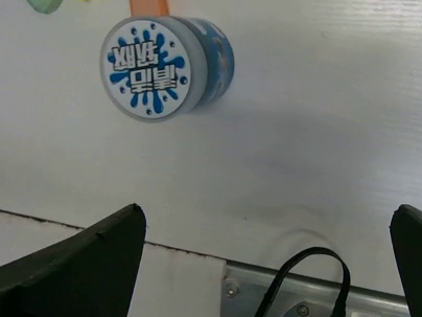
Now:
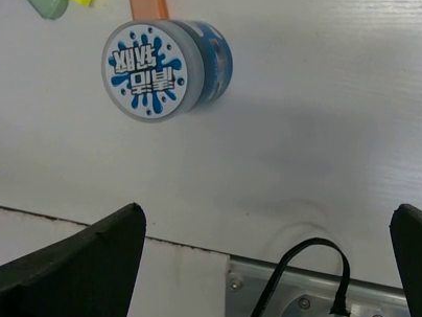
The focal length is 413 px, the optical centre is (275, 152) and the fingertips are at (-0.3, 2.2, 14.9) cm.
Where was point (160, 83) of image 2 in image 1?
[162, 81]
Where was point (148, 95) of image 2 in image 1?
[149, 94]
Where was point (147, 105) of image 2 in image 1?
[147, 104]
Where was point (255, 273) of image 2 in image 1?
[252, 279]
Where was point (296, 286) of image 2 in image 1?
[294, 292]
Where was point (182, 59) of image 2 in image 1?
[185, 57]
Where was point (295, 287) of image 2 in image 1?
[293, 293]
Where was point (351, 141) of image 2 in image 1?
[352, 146]
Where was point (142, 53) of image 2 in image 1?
[144, 50]
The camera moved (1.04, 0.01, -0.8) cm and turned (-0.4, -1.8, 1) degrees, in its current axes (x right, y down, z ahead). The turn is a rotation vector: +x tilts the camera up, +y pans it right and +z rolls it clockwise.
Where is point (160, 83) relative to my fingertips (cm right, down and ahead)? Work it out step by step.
Match in image 1: (162, 81)
Lens distortion: small
With the camera's turn undone = (162, 81) rotated by (0.4, 1.8, -1) degrees = (174, 80)
Shift in x = 174 - 160 = 14 px
Pixels from centre = 174 - 275 = -101 px
Depth = (focal length * move right - pixels from centre * move ahead) / shift = (413 * 1.04 - (-101) * (-0.8)) / 14 = (429.52 - 80.8) / 14 = 348.72 / 14 = 24.9 cm
Right of the camera = (x - centre x) * depth / focal length = (160 - 275) * 24.9 / 413 = -6.9 cm
Down from the camera = (y - centre y) * depth / focal length = (83 - 152) * 24.9 / 413 = -4.2 cm
Offset = (right, down, depth) - fingertips = (-6.9, -4.2, 24.9) - (-0.3, 2.2, 14.9) = (-6.6, -6.4, 10.0) cm
Between the fingers? no
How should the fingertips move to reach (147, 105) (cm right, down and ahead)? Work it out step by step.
Match in image 1: (147, 104)
Lens distortion: small
With the camera's turn undone = (147, 104) rotated by (0.4, 1.8, -1) degrees = (160, 104)
Shift in x = 160 - 147 = 13 px
Pixels from centre = 160 - 275 = -115 px
Depth = (focal length * move right - pixels from centre * move ahead) / shift = (413 * 1.04 - (-115) * (-0.8)) / 13 = (429.52 - 92) / 13 = 337.52 / 13 = 26.0 cm
Right of the camera = (x - centre x) * depth / focal length = (147 - 275) * 26.0 / 413 = -8.1 cm
Down from the camera = (y - centre y) * depth / focal length = (105 - 152) * 26.0 / 413 = -3.0 cm
Offset = (right, down, depth) - fingertips = (-8.1, -3.0, 26.0) - (-0.3, 2.2, 14.9) = (-7.8, -5.2, 11.1) cm
Between the fingers? no
